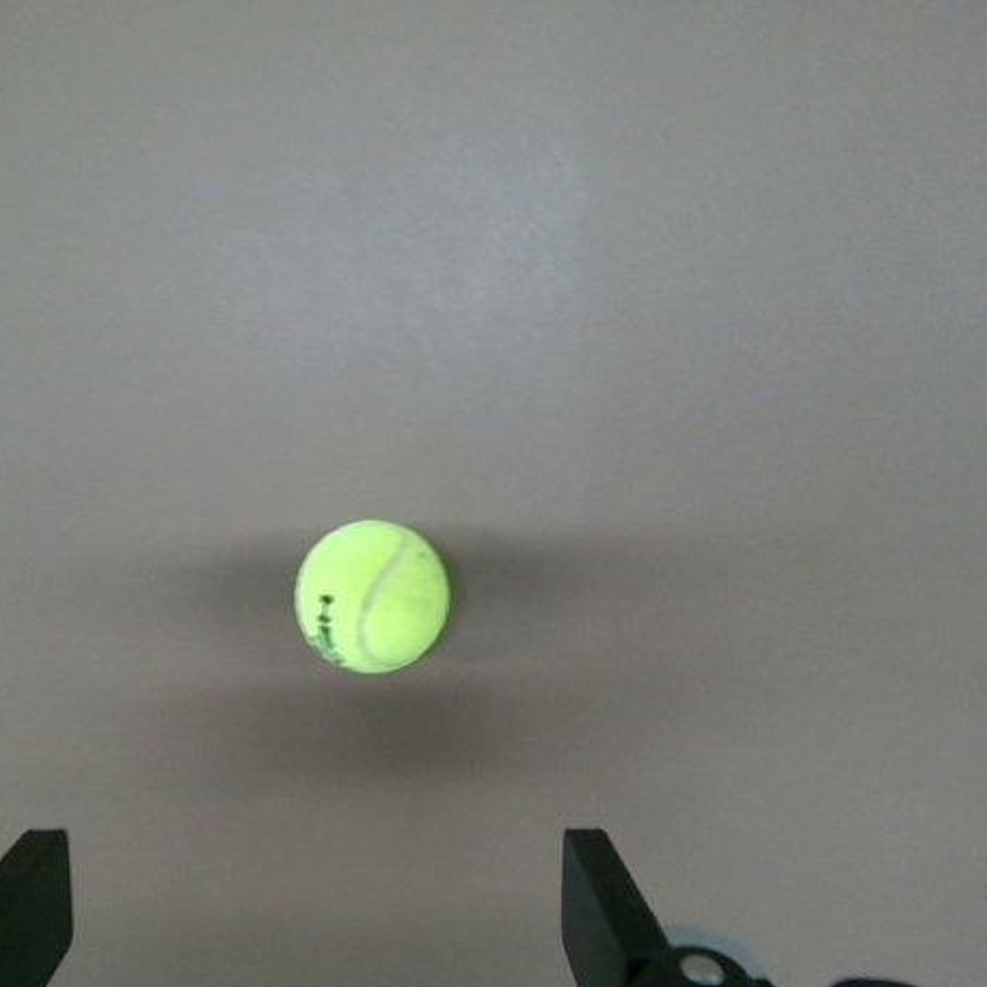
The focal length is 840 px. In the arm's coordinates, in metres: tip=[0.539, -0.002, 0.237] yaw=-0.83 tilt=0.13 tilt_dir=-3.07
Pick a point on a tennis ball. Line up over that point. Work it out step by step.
Tennis ball: at (372, 595)
Where the gripper would land: (382, 597)
Gap right in the image ≈ -0.004 m
Gap up in the image ≈ 0.001 m
Image right, in the arm's axes = (cos(yaw), sin(yaw)) = (cos(-0.83), sin(-0.83)) = (0.675, -0.738)
Image up, in the arm's axes = (-sin(yaw), cos(yaw)) = (0.738, 0.675)
Move = gap right · image right + gap up · image up = -0.004 · (0.675, -0.738) + 0.001 · (0.738, 0.675) = (-0.002, 0.004) m
New position = tip + move = (0.539, -0.002) + (-0.002, 0.004) = (0.537, 0.002) m
Length of the move = √((-0.002)² + 0.004²) = 0.004 m
Lined up before moving (within 0.02 m)? 0.004 < 0.02, so yes
